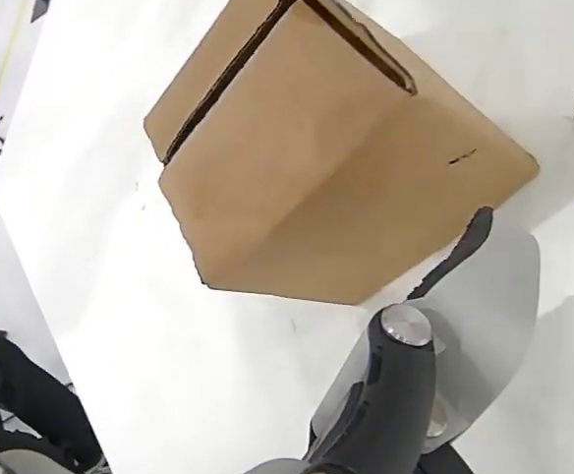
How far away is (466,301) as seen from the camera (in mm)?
88

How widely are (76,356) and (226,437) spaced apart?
0.611ft

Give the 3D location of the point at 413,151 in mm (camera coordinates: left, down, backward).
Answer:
(-31, -22, -130)

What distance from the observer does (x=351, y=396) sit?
0.264 feet

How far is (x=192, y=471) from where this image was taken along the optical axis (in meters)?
0.262

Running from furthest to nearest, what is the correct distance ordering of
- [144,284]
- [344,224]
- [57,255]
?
[57,255]
[144,284]
[344,224]

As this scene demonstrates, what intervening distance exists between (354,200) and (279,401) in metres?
0.129

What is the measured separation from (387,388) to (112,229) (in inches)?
12.47

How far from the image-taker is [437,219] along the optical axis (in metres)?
0.166

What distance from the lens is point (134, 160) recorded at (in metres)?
0.346

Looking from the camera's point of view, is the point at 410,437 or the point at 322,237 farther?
the point at 322,237

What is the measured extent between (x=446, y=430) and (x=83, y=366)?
338mm

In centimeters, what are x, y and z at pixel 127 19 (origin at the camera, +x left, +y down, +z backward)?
(14.5, -19.5, -38.6)

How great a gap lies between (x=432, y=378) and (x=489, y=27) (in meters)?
0.151

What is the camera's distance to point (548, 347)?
0.538 ft

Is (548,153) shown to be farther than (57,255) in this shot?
No

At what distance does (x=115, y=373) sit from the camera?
0.326 m

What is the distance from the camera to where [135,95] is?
358mm

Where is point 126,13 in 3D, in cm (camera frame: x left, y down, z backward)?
(14.7, -20.1, -38.7)

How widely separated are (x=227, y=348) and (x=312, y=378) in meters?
0.057

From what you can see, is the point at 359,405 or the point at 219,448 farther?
the point at 219,448

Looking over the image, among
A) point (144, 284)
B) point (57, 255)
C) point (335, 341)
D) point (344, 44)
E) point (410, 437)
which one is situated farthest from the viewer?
point (57, 255)

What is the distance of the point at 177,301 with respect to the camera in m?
0.290
